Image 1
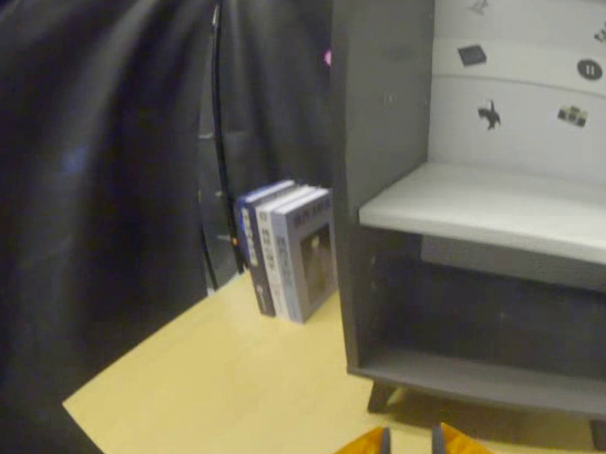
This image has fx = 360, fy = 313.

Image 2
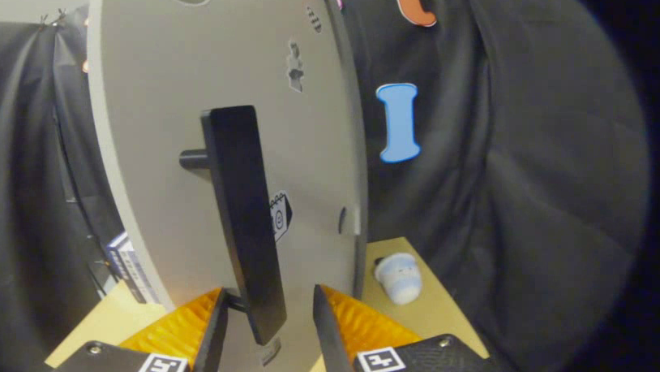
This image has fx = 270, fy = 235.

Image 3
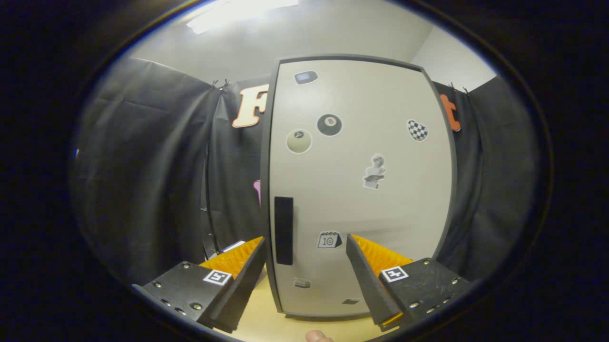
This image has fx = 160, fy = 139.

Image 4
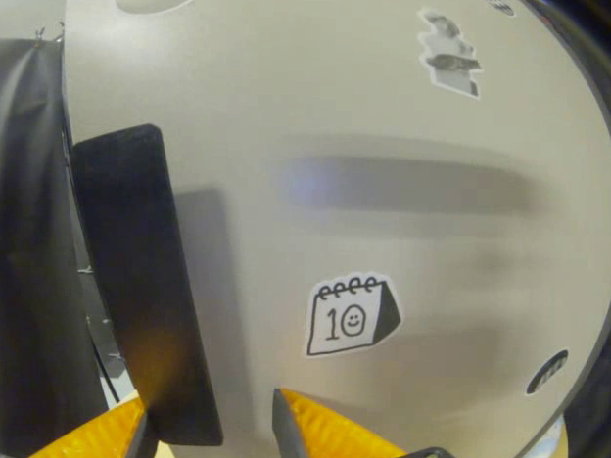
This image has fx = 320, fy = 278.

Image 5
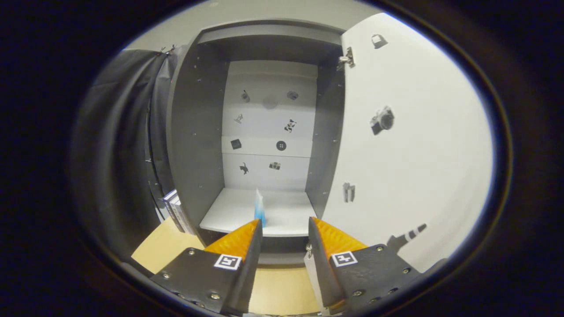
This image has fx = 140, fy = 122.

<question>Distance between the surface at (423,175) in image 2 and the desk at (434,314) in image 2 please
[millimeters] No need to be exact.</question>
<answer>527</answer>
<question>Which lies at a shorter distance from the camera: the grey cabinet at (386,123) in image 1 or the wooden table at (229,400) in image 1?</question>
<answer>grey cabinet</answer>
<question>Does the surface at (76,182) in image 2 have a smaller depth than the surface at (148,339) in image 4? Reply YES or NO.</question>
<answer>NO</answer>
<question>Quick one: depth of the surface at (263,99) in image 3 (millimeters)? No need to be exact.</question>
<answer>704</answer>
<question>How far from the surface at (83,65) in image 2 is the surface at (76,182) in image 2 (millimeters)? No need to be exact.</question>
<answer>512</answer>
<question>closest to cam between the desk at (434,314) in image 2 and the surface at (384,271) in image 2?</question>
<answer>desk at (434,314) in image 2</answer>
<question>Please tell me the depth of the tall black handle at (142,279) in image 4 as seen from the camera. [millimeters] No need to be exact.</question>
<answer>96</answer>
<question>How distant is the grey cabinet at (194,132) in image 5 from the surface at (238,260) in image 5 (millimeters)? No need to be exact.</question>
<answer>342</answer>
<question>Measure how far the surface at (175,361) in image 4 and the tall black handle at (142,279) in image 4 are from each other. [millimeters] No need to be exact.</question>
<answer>40</answer>
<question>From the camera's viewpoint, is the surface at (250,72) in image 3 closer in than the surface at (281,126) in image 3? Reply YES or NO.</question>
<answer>NO</answer>
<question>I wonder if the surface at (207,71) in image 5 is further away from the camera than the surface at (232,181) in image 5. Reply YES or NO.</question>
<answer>NO</answer>
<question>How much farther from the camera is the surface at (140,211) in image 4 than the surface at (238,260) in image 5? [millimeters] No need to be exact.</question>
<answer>29</answer>
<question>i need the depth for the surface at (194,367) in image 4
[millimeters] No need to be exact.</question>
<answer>106</answer>
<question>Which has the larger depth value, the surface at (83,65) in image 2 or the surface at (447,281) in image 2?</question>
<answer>surface at (447,281) in image 2</answer>
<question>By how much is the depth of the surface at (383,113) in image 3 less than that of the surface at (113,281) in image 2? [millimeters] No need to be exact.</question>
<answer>575</answer>
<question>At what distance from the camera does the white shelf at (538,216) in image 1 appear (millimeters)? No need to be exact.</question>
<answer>278</answer>
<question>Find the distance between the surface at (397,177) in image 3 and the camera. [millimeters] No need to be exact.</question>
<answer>218</answer>
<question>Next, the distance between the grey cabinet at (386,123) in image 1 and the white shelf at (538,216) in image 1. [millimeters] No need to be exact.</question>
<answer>182</answer>
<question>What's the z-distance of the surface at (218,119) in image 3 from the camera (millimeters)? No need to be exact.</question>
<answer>752</answer>
